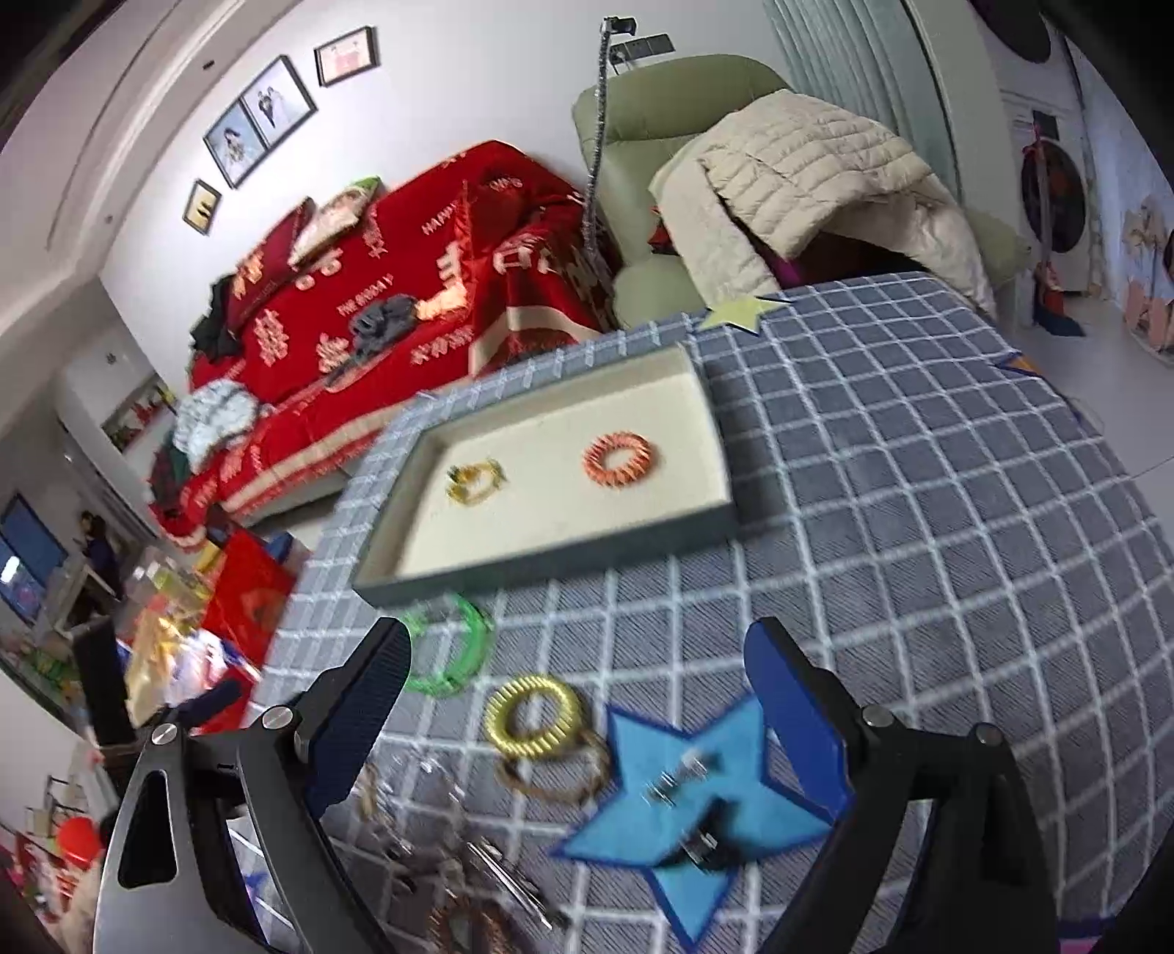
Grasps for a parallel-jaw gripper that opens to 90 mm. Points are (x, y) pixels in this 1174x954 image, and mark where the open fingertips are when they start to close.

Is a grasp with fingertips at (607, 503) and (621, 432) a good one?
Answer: Yes

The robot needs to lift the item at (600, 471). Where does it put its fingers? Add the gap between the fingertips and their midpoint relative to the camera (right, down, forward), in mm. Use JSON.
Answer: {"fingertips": [[577, 483], [661, 445]], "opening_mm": 71, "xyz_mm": [34, -29, 346]}

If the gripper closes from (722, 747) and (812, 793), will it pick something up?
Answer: No

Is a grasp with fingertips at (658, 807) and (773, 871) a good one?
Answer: Yes

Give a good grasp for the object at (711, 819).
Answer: [[670, 819], [748, 873]]

